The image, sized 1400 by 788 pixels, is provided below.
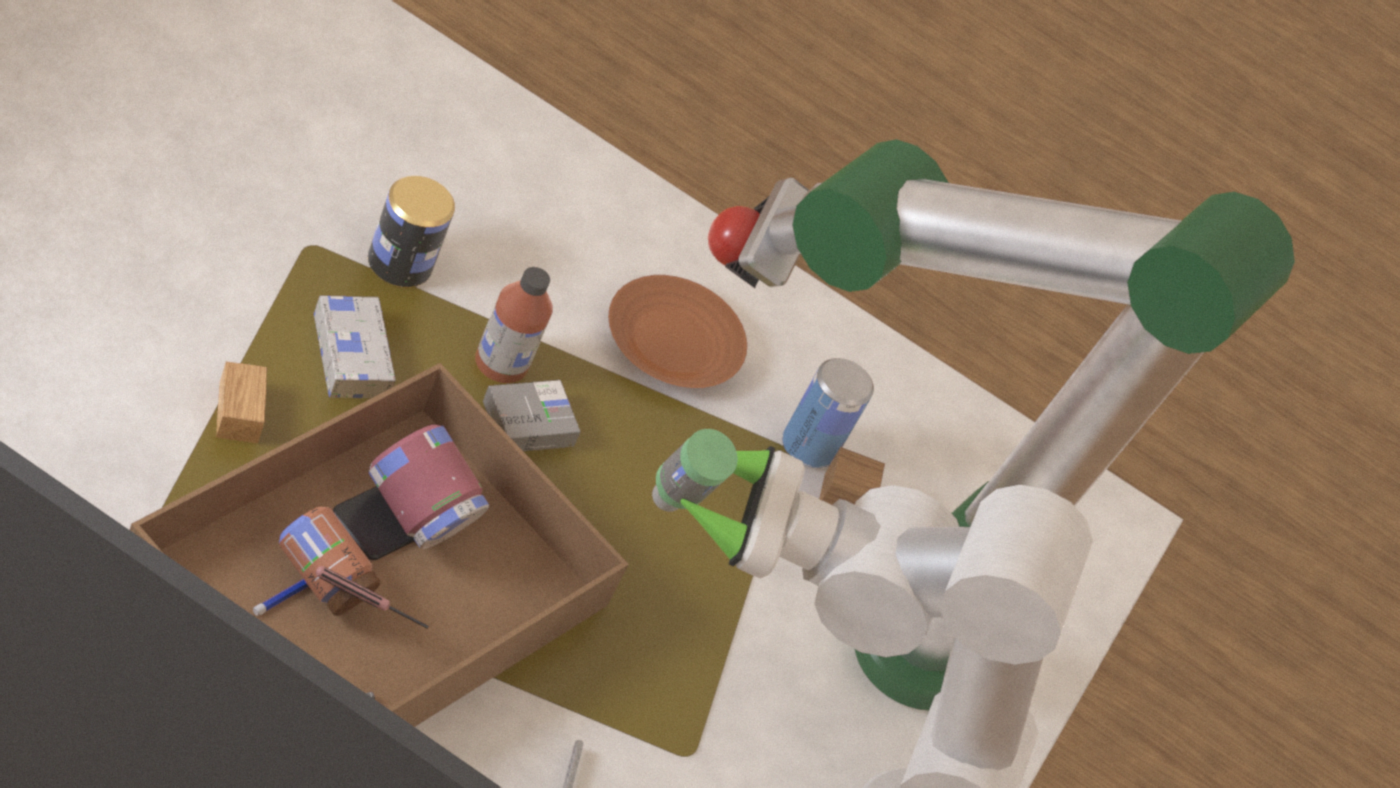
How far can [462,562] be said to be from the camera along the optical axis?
2.740 m

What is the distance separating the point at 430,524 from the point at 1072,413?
0.649 metres

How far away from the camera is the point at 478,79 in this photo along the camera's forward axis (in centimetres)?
320.3

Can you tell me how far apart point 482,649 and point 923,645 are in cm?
48.1

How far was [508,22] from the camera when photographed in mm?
4417

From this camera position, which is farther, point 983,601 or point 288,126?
point 288,126

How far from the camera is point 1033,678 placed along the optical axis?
2.453 m

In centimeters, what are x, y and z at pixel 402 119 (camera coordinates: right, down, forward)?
(-34.7, -32.0, 312.0)

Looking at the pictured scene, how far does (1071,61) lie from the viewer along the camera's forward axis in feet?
15.853

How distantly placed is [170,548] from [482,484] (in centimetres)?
34.6

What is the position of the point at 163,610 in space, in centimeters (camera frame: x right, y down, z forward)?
(-43.0, 17.4, 214.6)

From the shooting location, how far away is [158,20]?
309.4cm

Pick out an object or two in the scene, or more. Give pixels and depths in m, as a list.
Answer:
- can (827, 412): 2.906 m
- block (241, 402): 2.734 m

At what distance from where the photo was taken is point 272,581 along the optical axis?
265.1 cm

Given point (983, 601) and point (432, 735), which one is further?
point (432, 735)

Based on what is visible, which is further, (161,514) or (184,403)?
(184,403)

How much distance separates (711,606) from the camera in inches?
110.67

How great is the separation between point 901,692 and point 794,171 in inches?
69.09
